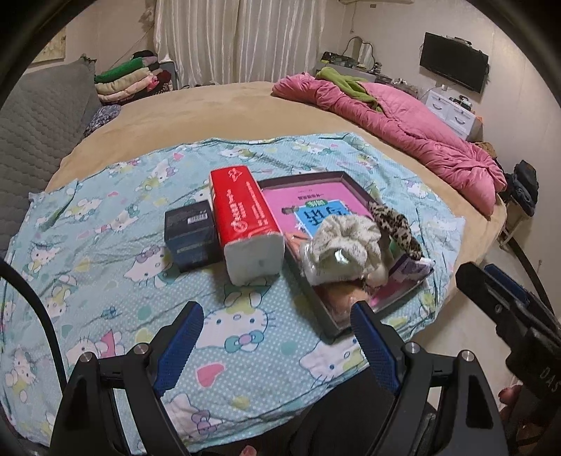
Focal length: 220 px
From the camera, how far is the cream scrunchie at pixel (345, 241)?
23 centimeters
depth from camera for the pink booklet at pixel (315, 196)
43 centimeters
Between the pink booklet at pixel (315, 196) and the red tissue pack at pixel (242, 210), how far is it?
21 centimeters
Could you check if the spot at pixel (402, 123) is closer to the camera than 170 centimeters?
yes
